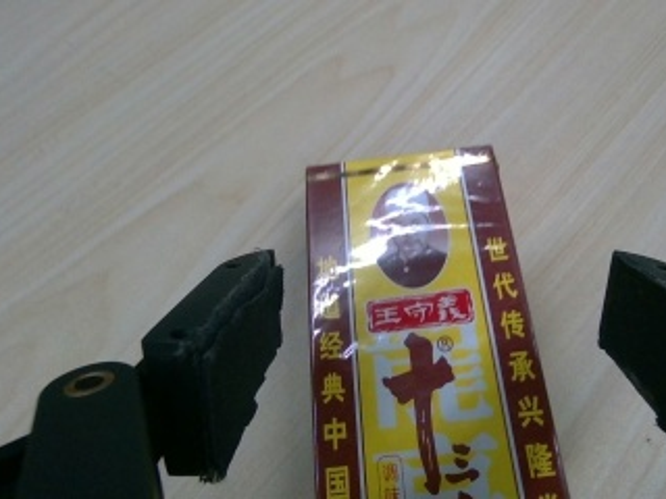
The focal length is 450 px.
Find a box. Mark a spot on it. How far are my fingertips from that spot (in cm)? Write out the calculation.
Where the fingertips would meet: pixel (442, 275), depth ≈ 11.2 cm
Box: pixel (433, 427), depth ≈ 10.7 cm
Ahead = object depth - fingertip depth = 10.7 - 11.2 = -0.5 cm
Right of the fingertips ≈ -0.3 cm
Down from the fingertips ≈ 3.6 cm
Total distance = sqrt(ahead^2 + right^2 + down^2) = sqrt((-0.5)^2 + (-0.3)^2 + 3.6^2) = 3.6 cm
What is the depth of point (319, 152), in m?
0.172
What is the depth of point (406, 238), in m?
0.126
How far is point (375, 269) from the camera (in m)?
0.123
